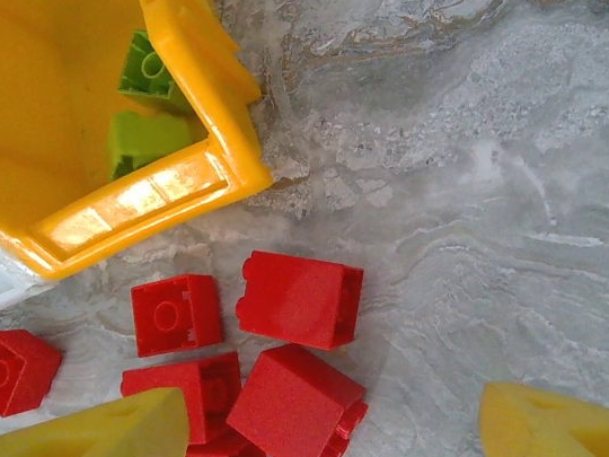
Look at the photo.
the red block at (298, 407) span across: 1.8 inches
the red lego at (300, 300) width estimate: 1.2 inches
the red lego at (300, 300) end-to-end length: 1.8 inches
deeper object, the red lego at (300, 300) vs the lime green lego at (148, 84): The lime green lego
